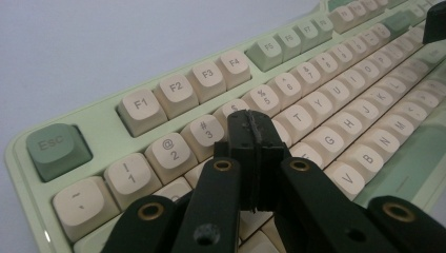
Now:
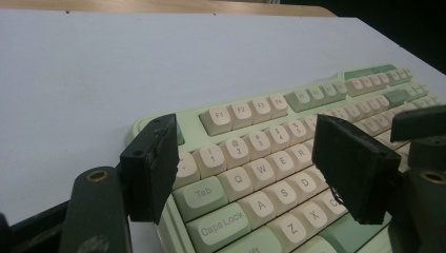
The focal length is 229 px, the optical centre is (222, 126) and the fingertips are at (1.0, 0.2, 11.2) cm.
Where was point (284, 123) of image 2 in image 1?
[245, 94]
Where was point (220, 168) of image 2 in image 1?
[148, 188]
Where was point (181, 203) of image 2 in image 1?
out of view
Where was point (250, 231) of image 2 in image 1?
out of view
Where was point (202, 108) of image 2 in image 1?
[118, 95]
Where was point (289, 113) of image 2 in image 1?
[254, 75]
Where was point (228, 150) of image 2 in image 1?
[157, 157]
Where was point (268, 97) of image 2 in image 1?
[218, 59]
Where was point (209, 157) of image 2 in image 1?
[126, 178]
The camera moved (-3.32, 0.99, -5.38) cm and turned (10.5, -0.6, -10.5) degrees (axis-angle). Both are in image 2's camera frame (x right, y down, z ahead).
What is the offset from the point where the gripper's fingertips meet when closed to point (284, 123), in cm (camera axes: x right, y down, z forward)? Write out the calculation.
Same point in image 1: (245, 94)
Lens distortion: small
With the camera's turn undone = (245, 94) rotated by (-10.5, 0.6, 10.5) degrees = (249, 141)
Disparity in x = 249 - 284 = -35 px
Pixels from centre = 249 - 222 = 27 px
Depth = (focal length * move right - pixels from centre * move ahead) / disparity = (229 * (-3.32) - 27 * (-5.38)) / (-35) = (-760.28 - (-145.26)) / (-35) = -615.02 / (-35) = 17.6 cm
Right of the camera = (x - centre x) * depth / focal length = (284 - 222) * 17.6 / 229 = 4.8 cm
Down from the camera = (y - centre y) * depth / focal length = (123 - 126) * 17.6 / 229 = -0.2 cm
From the fingertips = (right, down, depth) - fingertips = (4.8, -0.2, 17.6) - (1.0, 0.2, 11.2) = (3.8, -0.4, 6.4) cm
Would closing now pinch that exact spot? no
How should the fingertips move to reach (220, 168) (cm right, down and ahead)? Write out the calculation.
Same point in image 1: (148, 188)
Lens distortion: small
With the camera's turn undone = (148, 188) rotated by (-10.5, 0.6, 10.5) degrees = (131, 220)
Disparity in x = 131 - 220 = -89 px
Pixels from centre = 131 - 222 = -91 px
Depth = (focal length * move right - pixels from centre * move ahead) / disparity = (229 * (-3.32) - (-91) * (-5.38)) / (-89) = (-760.28 - 489.58) / (-89) = -1249.86 / (-89) = 14.0 cm
Right of the camera = (x - centre x) * depth / focal length = (220 - 222) * 14.0 / 229 = -0.1 cm
Down from the camera = (y - centre y) * depth / focal length = (168 - 126) * 14.0 / 229 = 2.6 cm
From the fingertips = (right, down, depth) - fingertips = (-0.1, 2.6, 14.0) - (1.0, 0.2, 11.2) = (-1.1, 2.4, 2.8) cm
Would closing now pinch that exact spot? no
